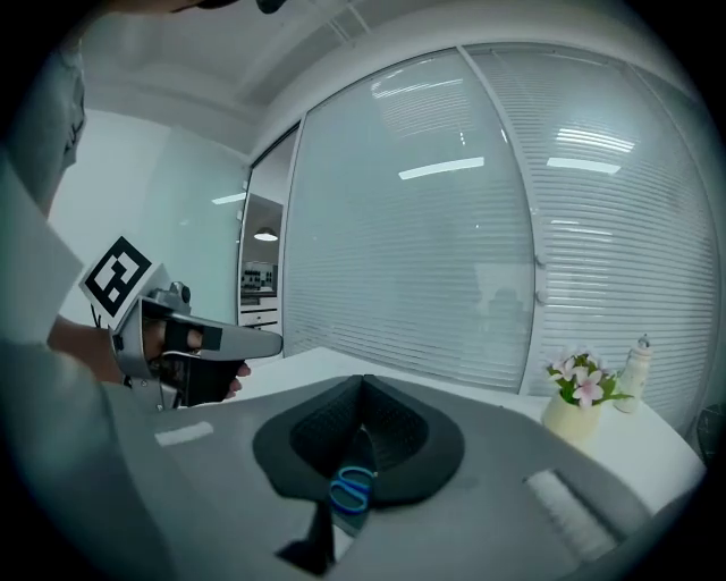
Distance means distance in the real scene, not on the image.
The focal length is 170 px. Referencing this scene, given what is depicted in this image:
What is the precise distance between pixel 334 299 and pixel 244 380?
18.27 inches

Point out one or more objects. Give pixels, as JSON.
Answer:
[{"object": "vase", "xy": [572, 418]}, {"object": "scissors", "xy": [352, 490]}]

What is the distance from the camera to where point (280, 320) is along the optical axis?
38.05 inches

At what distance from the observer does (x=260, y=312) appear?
2.29 m

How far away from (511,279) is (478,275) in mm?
97

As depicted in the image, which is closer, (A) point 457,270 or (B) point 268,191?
(A) point 457,270

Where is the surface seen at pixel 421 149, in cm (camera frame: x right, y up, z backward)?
(22.4, 54.0, -52.9)

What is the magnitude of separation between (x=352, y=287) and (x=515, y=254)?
22.68 inches

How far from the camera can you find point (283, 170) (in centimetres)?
170.6

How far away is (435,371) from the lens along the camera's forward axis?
0.51 metres

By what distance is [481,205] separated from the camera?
0.43m

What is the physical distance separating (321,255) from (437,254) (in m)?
0.52

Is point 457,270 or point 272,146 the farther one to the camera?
point 272,146

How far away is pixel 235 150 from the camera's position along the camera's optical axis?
1.25 m

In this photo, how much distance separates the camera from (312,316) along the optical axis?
0.83m

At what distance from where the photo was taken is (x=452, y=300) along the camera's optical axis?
0.49 m

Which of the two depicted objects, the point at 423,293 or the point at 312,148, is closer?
the point at 423,293

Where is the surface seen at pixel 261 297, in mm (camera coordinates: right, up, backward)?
(-1502, -115, -2329)
